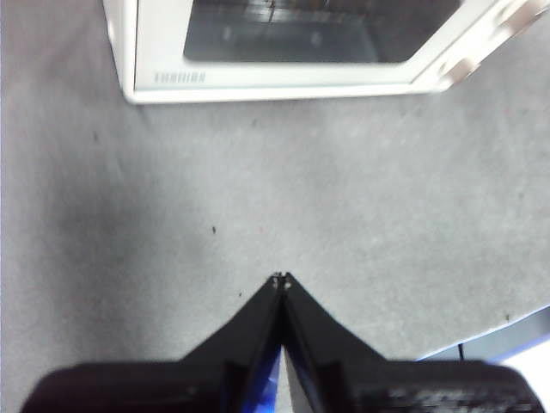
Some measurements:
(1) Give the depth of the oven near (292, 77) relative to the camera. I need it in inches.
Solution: The camera is 13.9 inches from the oven near (292, 77).
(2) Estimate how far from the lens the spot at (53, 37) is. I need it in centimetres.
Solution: Maybe 34.5 centimetres.
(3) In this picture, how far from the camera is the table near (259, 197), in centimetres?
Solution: About 36.0 centimetres.
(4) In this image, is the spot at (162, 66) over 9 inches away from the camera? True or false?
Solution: true
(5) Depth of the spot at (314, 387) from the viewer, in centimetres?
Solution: Approximately 7.3 centimetres.
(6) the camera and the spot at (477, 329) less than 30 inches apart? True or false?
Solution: true
